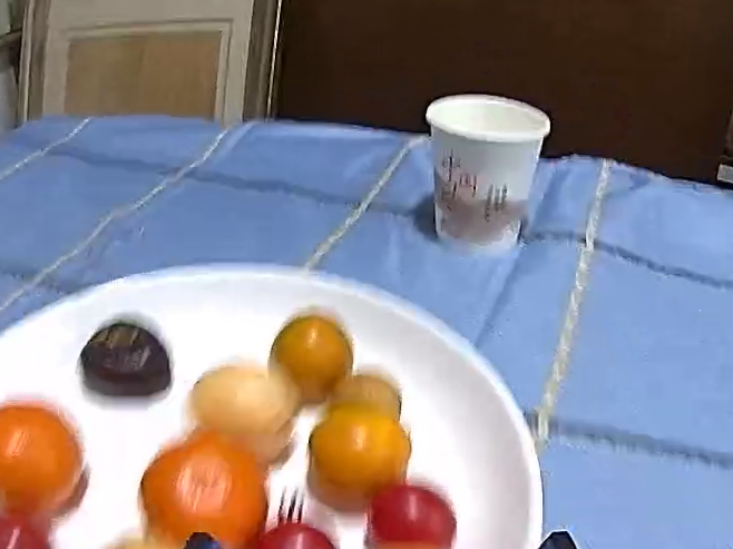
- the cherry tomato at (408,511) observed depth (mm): 230
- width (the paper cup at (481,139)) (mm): 59
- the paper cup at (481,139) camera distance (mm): 363
